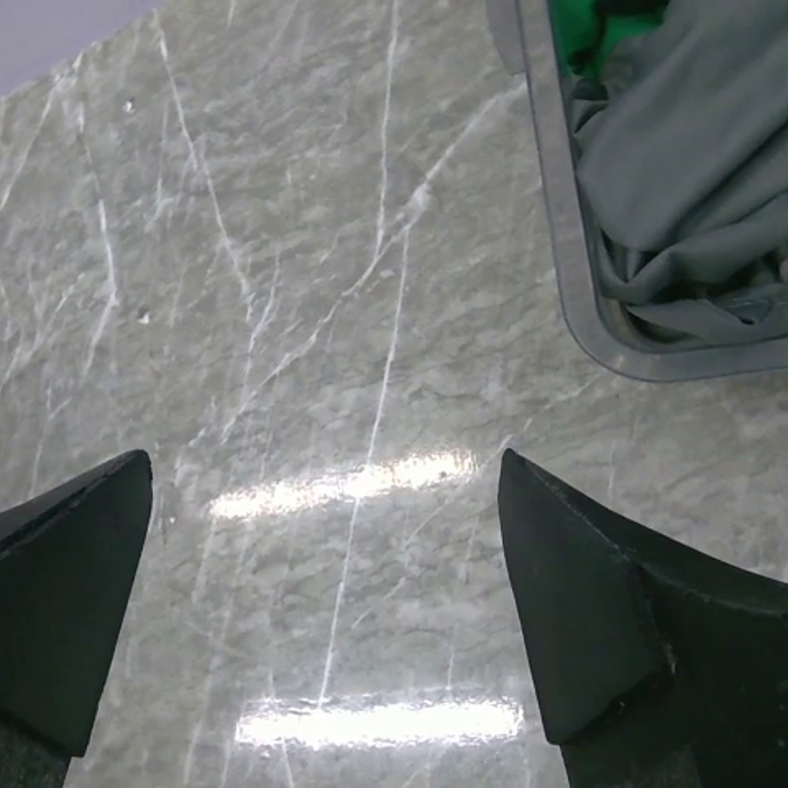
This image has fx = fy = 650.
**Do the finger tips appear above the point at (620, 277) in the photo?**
no

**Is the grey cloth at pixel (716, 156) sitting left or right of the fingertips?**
right

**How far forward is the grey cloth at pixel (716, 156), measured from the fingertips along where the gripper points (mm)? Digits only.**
159

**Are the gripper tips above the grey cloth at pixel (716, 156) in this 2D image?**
no

